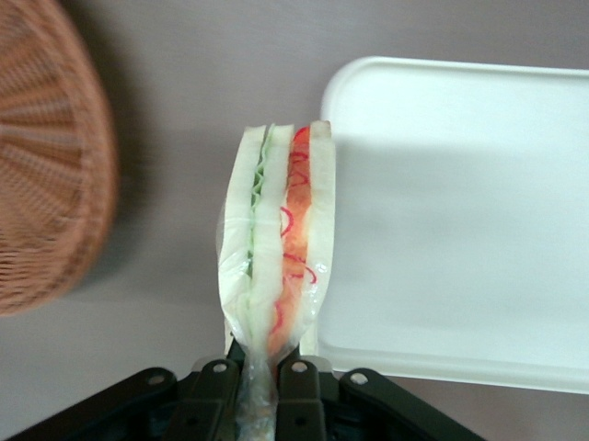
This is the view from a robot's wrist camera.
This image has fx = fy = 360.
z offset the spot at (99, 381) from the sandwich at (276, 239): 22.6 cm
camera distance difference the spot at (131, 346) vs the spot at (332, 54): 10.8 cm
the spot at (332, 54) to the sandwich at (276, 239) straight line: 16.0 cm
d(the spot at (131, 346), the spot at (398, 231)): 27.9 cm
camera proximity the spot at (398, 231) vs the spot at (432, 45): The spot at (432, 45)
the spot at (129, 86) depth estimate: 25.9 cm
